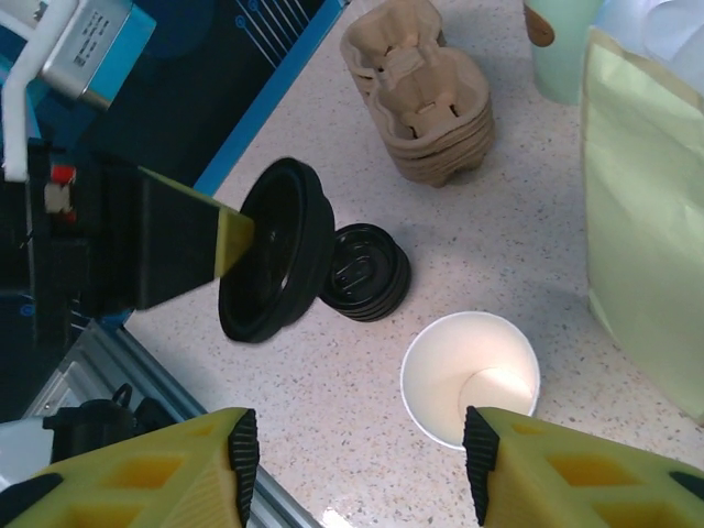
(1) What left-right and up-down translation of the end effector aligns it with the pale green paper bag seen at column 644, row 209, leaving depth alone (cm)?
Solution: right 11.8 centimeters and up 1.6 centimeters
(2) what's the forward distance to the pale green paper bag seen at column 644, row 209 from the fingertips along the gripper's axis
[cm]
Solution: 10.0 centimeters
(3) Along the approach direction, how far must the gripper still advance to reach the small paper cup seen at column 471, row 376 (cm)?
Solution: 22.4 centimeters
